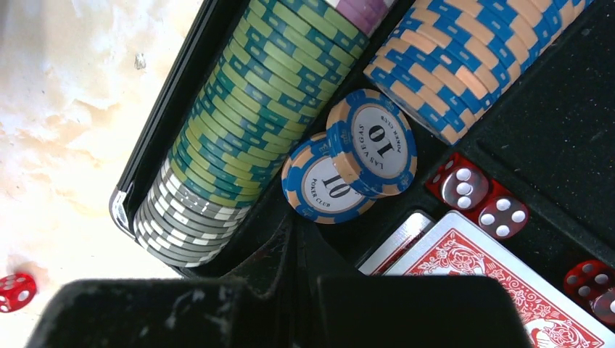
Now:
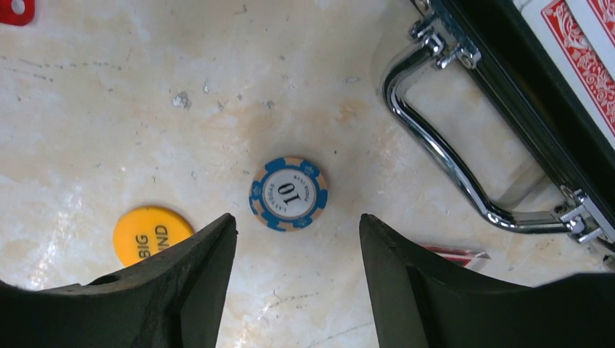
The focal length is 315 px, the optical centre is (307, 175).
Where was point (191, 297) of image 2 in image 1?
on the gripper
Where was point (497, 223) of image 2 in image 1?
out of view
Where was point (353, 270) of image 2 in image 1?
out of view
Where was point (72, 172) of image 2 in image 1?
out of view
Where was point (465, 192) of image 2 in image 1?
out of view
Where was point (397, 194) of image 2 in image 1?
out of view
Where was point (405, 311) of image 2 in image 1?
on the gripper
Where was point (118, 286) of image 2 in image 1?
on the gripper
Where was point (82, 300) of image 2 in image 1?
on the gripper
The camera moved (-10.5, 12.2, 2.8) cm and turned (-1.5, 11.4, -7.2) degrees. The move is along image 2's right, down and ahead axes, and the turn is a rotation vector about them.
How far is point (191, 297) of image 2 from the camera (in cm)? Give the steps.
Same point in image 1: it moves with the camera, so can't triangulate
Estimated depth ≈ 8.9 cm
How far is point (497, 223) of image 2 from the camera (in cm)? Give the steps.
Same point in image 1: out of view, so can't triangulate
Estimated depth ≈ 16.2 cm
